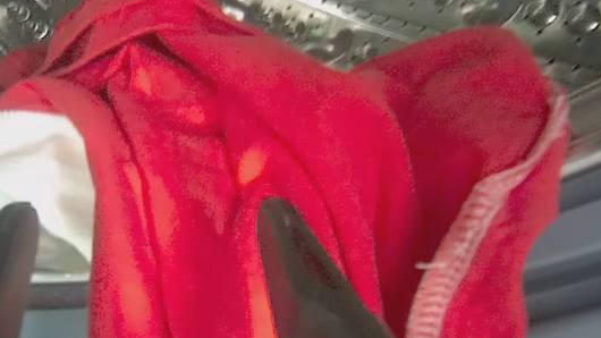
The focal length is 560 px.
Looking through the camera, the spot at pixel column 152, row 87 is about 0.130 m away.
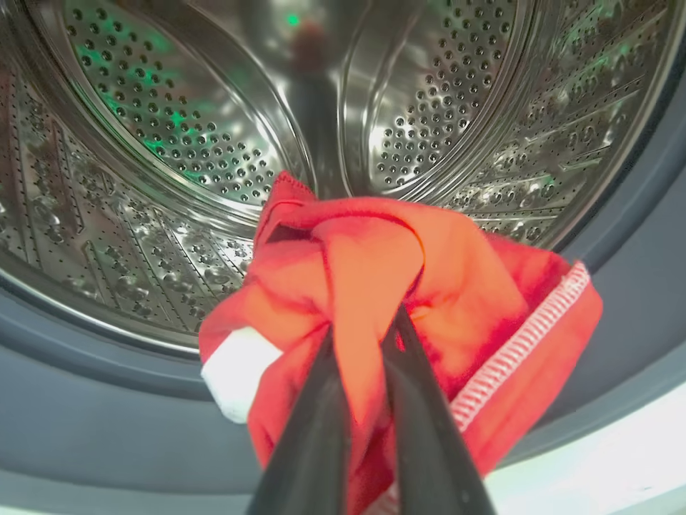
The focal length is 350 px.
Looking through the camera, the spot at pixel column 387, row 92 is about 0.417 m away.
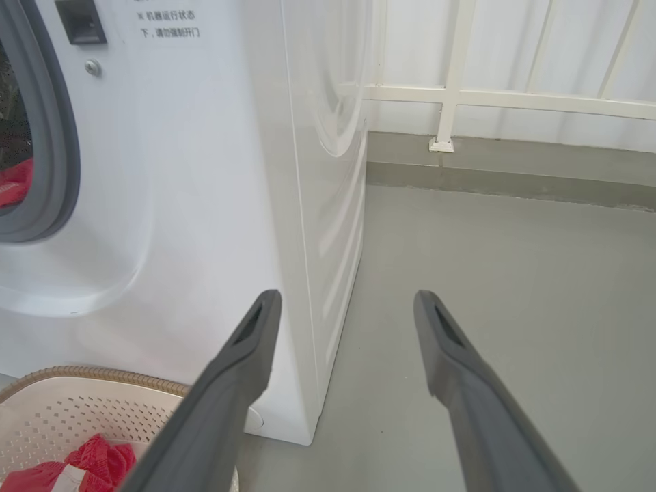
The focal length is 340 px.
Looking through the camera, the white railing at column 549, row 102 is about 0.962 m away.
